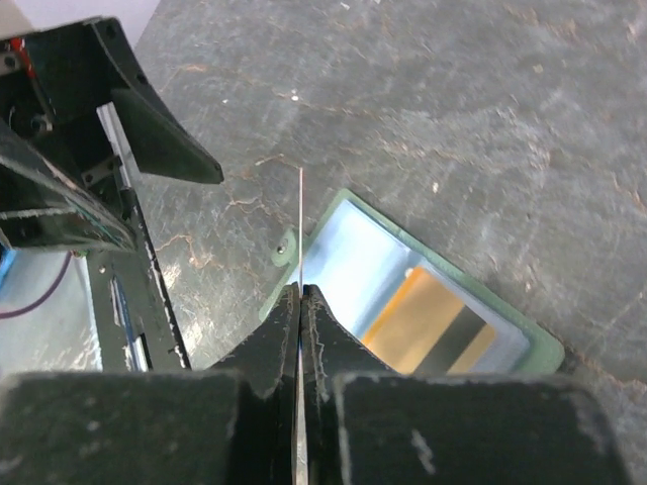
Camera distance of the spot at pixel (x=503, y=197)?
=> Somewhere near 21.2 centimetres.
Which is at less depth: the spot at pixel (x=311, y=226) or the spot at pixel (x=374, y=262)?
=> The spot at pixel (x=374, y=262) is closer to the camera.
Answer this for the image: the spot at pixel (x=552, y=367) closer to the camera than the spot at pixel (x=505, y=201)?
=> Yes.
